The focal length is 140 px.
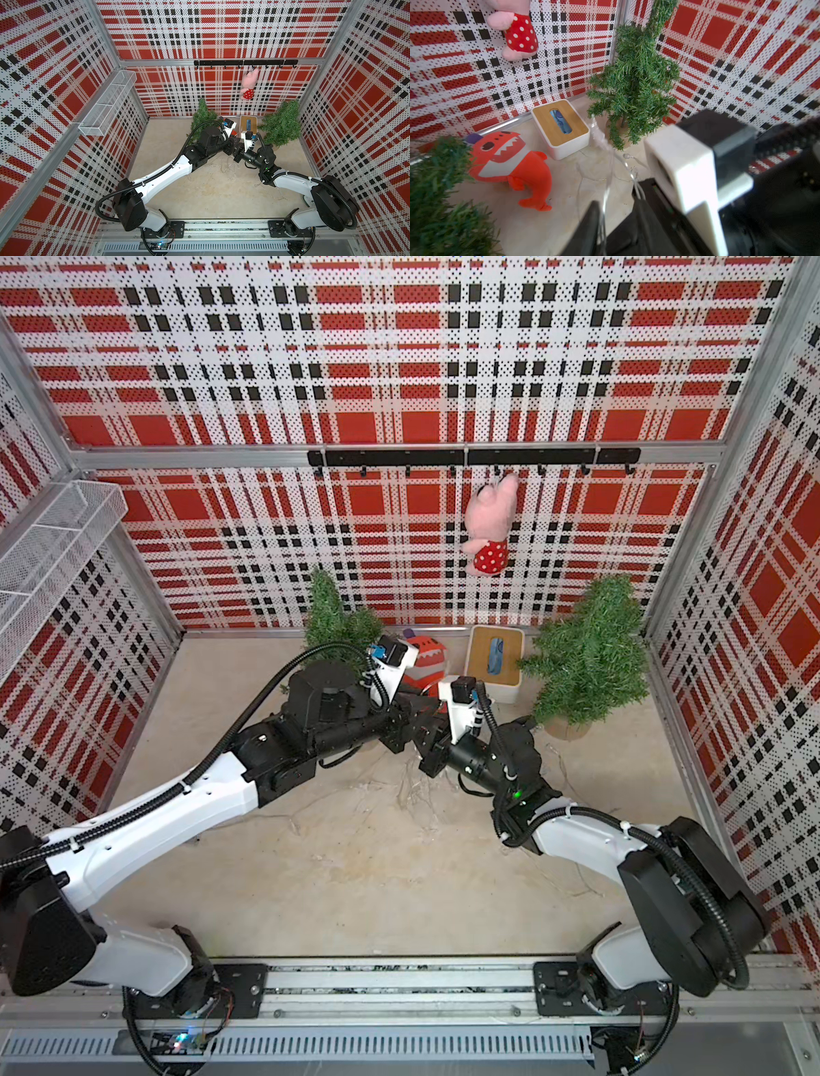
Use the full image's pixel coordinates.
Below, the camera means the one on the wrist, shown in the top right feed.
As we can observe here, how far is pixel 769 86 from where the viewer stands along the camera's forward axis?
42.4cm

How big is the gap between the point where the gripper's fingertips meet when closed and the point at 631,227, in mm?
27

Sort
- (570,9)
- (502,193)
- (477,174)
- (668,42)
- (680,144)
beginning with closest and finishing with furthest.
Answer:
1. (680,144)
2. (477,174)
3. (502,193)
4. (570,9)
5. (668,42)

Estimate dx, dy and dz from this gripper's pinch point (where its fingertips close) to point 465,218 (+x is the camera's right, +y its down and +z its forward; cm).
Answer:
(-13.1, 2.4, 2.9)

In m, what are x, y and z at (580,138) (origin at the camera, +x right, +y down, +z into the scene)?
(-0.109, 0.034, 0.432)

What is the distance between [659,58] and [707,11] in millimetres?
282

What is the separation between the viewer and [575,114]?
0.483m

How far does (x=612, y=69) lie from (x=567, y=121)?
8.73 inches

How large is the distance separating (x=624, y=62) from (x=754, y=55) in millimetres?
394

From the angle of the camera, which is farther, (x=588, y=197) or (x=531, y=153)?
(x=588, y=197)

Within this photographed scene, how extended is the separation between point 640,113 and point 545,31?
399 mm

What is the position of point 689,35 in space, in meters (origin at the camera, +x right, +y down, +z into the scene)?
(0.249, -0.294, 0.499)

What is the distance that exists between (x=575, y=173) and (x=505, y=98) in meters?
0.341

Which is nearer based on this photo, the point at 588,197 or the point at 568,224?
the point at 568,224

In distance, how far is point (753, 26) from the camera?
39.3cm

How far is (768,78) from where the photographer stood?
0.417 meters

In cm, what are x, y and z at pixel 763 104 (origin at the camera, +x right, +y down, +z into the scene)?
(45.8, -6.5, 45.0)

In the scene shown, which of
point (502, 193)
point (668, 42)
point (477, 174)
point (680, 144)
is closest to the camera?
point (680, 144)

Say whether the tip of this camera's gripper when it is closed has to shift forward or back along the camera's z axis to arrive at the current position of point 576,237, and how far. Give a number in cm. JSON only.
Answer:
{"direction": "back", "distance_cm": 3.0}

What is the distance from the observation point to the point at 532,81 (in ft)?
1.700

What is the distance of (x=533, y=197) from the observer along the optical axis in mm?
320

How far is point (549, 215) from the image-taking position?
0.335 m

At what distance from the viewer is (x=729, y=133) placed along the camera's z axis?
67 mm

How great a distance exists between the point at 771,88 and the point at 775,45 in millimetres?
111

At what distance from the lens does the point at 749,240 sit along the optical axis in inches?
4.56

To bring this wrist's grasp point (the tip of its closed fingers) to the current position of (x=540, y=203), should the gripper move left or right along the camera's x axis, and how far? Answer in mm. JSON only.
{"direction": "left", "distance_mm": 171}

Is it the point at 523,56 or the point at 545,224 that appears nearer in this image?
the point at 545,224
